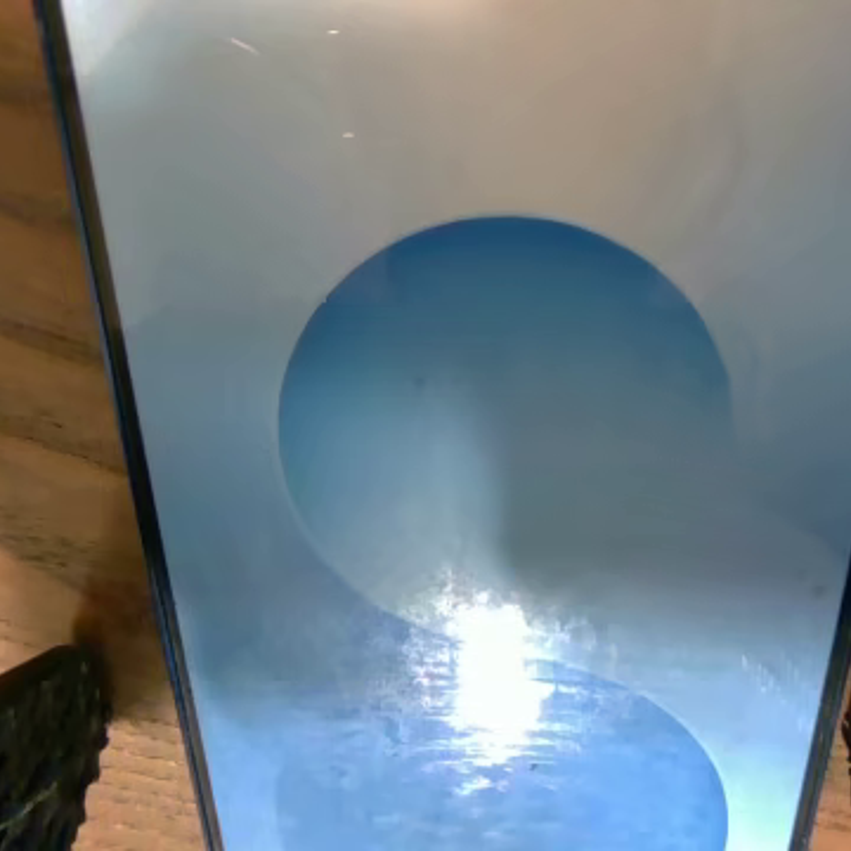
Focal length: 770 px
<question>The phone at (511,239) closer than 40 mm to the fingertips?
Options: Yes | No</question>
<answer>No</answer>
